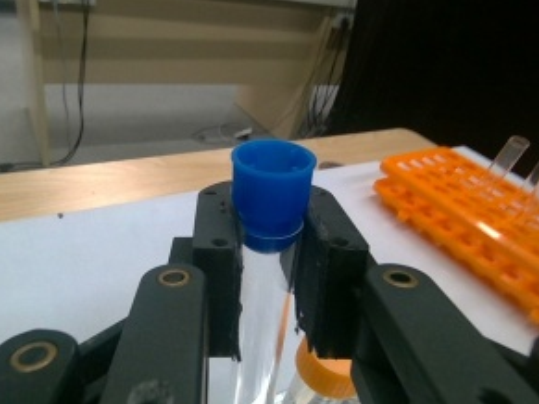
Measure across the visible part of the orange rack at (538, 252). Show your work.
True span ≈ 8.4 cm
Edge pixels: (482, 276), (530, 195)
Apparent span = √((530 - 482)² + (276 - 195)²) = 94 px
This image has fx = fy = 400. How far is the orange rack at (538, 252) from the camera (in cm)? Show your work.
Distance from the camera = focal length × true span / apparent span = 400 × 8.4 / 94 = 35.7 cm
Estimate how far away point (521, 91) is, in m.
1.036
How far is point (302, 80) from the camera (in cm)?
188.6
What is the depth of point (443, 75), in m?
1.218
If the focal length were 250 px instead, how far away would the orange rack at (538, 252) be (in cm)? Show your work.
Distance from the camera = focal length × true span / apparent span = 250 × 8.4 / 94 = 22.3 cm
